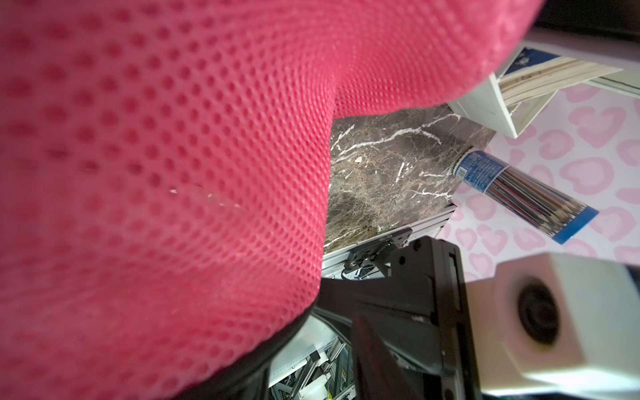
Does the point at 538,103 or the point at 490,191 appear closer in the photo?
the point at 538,103

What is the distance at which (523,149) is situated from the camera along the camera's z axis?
53.7 centimetres

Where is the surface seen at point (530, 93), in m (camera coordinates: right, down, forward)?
(0.195, -0.089, 0.200)

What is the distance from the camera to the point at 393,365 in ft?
0.216

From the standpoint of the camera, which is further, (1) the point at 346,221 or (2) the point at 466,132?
(2) the point at 466,132

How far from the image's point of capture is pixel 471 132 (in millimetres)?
429

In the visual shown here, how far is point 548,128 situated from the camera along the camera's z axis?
49.9 cm

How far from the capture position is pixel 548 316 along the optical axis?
0.073 metres

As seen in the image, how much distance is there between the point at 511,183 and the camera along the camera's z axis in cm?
40.8

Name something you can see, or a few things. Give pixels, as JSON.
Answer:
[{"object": "bag", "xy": [166, 180]}]

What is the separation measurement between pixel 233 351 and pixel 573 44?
19.2 centimetres

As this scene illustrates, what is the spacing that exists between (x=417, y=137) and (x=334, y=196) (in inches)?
6.05

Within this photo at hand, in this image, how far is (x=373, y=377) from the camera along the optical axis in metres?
0.064

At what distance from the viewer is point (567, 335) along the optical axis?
0.068 m

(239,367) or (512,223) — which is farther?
(512,223)

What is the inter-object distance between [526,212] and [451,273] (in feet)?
1.255

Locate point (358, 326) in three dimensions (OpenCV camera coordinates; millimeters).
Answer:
(17, 45, 84)

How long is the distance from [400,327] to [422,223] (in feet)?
1.696
